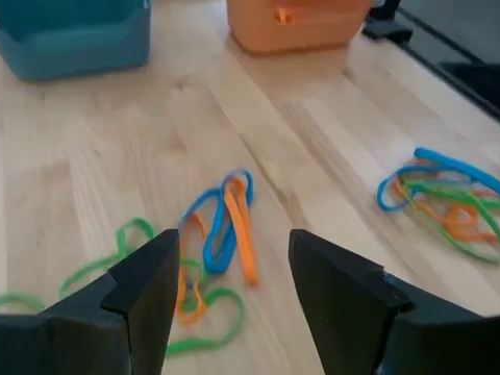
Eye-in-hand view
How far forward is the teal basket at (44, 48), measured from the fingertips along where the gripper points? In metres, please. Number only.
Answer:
0.230
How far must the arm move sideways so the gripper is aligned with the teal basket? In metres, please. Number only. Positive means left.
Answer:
+0.157
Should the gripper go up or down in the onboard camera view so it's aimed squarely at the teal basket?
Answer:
up
